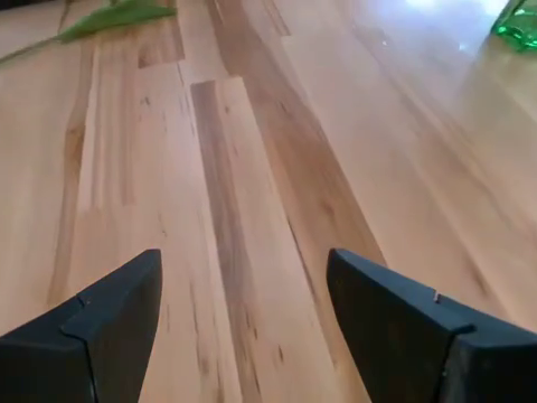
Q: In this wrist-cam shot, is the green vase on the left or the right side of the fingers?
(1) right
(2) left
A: 1
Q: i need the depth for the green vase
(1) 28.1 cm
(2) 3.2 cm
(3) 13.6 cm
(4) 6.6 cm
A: 1
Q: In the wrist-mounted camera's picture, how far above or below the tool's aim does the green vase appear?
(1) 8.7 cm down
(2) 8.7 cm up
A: 2
